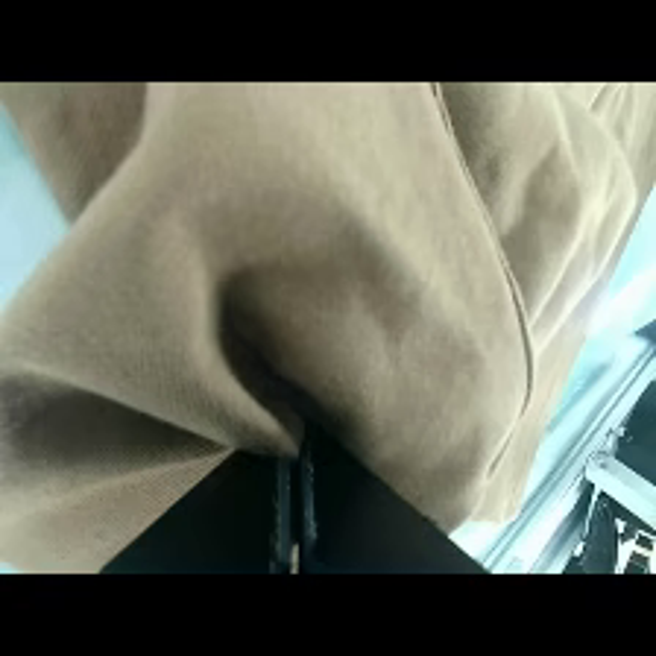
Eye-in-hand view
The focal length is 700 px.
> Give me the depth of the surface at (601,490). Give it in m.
Its depth is about 0.602 m.
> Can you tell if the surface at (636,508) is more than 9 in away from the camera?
Yes.
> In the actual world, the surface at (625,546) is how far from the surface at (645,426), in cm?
Looks like 11.1 cm.
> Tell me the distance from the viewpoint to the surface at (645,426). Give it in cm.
I'd estimate 63.5 cm.
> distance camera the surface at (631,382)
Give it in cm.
I'd estimate 60.9 cm.
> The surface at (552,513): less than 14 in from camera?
No.
